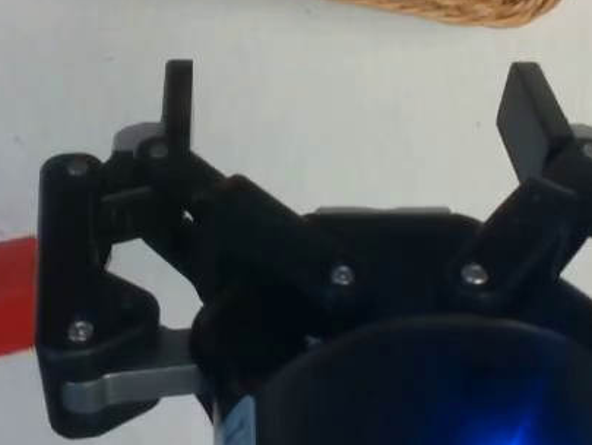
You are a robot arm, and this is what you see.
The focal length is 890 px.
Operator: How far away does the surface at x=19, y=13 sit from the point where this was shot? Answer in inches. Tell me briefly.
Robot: Maybe 17.9 inches.
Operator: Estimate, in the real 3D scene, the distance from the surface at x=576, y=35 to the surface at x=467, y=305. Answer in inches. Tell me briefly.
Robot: About 17.3 inches.
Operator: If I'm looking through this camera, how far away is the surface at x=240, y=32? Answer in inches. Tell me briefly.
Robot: Somewhere near 19.1 inches.
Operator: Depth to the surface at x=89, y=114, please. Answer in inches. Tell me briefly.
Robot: 19.6 inches or so.
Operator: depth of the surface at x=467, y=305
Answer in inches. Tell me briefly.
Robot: Somewhere near 5.3 inches.
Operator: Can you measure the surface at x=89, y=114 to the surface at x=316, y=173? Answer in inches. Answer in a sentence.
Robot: I get 5.7 inches.
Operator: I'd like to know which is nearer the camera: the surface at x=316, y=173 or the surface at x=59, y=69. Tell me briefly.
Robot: The surface at x=59, y=69, by the look of it.
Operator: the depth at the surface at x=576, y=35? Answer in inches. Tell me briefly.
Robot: Around 20.9 inches.
